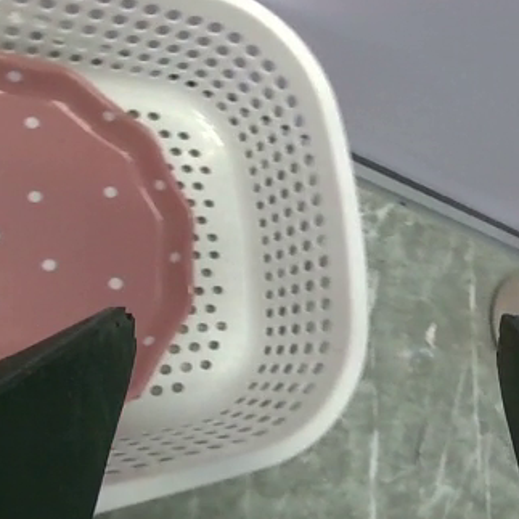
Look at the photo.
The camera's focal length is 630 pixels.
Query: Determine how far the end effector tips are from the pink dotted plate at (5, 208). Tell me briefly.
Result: The gap between the jaw tips and the pink dotted plate at (5, 208) is about 23.0cm.
